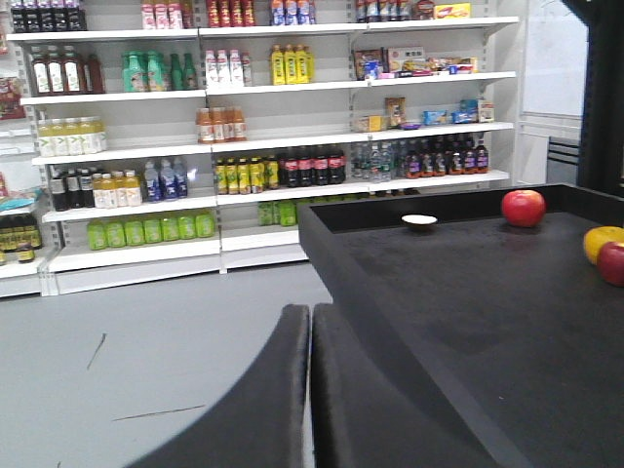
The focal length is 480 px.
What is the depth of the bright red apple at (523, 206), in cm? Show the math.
Real size ≈ 8.5 cm
Endpoints: (523, 190), (523, 226)
Apparent size = 226 - 190 = 36 px
Depth = focal length * real size / apparent size = 480 * 8.5 / 36 = 113.3 cm
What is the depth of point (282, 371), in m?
0.084
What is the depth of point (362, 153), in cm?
305.5
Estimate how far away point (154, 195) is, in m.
2.703
